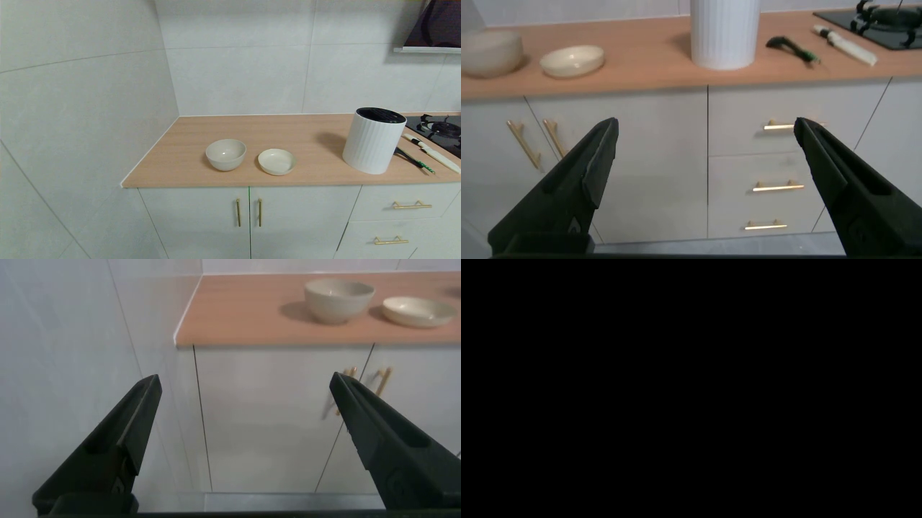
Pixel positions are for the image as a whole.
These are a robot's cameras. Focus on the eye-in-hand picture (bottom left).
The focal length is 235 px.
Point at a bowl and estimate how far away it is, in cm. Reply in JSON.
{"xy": [339, 300], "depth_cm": 45.2}
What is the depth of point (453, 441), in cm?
69.6
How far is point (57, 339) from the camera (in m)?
0.152
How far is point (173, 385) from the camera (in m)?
0.434
